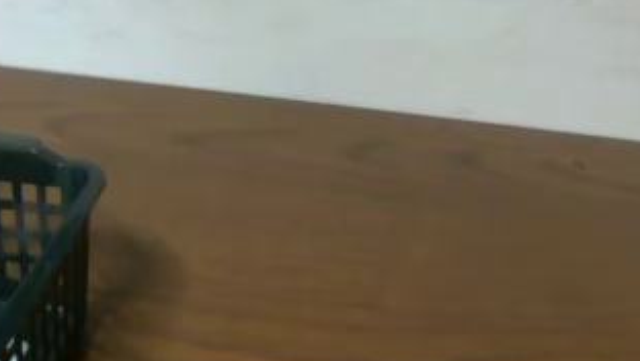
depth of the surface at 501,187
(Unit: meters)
0.515
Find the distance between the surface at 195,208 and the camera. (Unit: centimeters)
45.3
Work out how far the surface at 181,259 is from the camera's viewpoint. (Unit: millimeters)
402
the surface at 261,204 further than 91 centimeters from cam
No
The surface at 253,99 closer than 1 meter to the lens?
Yes
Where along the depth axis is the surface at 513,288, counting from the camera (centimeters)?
40.8
